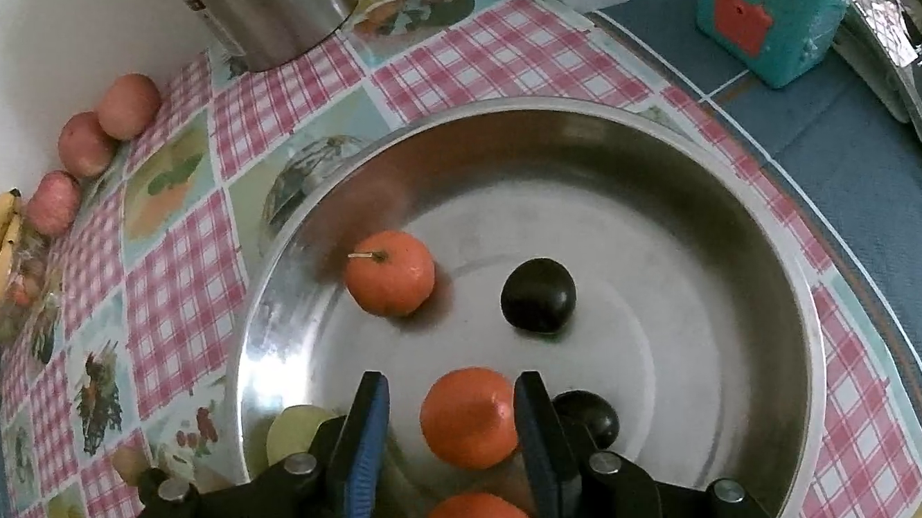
<question>Which way would a fan aimed from the dark fruit @ (539, 291) at the yellow-green fruit @ (294, 429) push the air, left or right as seen by the camera?</question>
<answer>left</answer>
<question>Suppose the photo is turned upside down. Does the yellow-green fruit @ (294, 429) end up nearer the bottom than the tangerine @ (389, 269)?</question>
<answer>no</answer>
<question>Which side of the dark fruit @ (539, 291) is the inner side, facing the yellow-green fruit @ (294, 429), in the image, left or right?</question>
<answer>left</answer>
